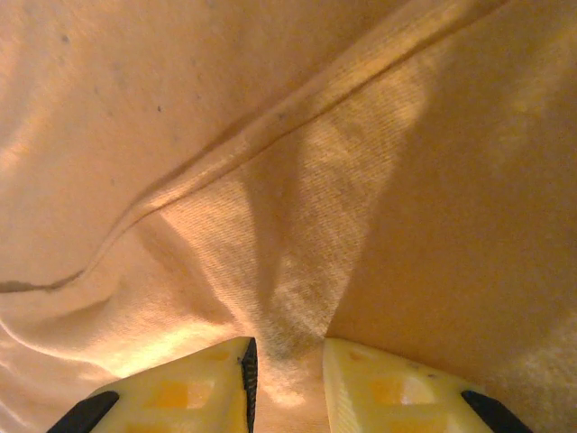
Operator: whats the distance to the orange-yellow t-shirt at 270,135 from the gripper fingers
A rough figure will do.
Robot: Around 2 inches.
